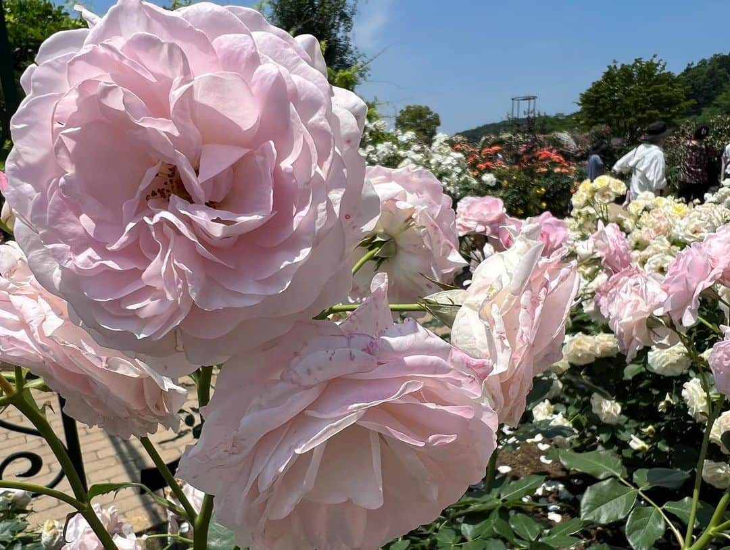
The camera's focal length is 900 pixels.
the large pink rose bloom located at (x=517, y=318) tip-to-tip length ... 3.5 inches
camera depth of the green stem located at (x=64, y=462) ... 17.0 inches
